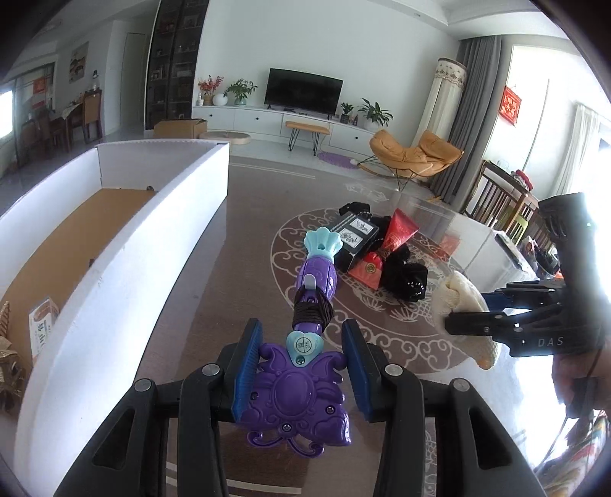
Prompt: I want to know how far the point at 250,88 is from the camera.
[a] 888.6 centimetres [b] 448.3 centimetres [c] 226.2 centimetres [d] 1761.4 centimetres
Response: c

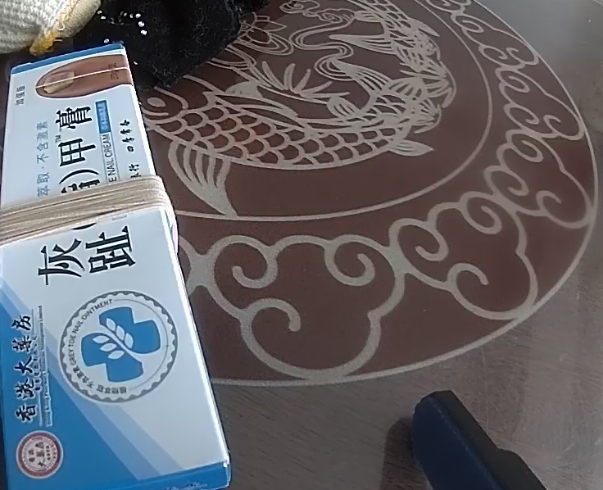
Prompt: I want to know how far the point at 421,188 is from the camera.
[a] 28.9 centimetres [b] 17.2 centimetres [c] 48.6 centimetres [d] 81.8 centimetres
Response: b

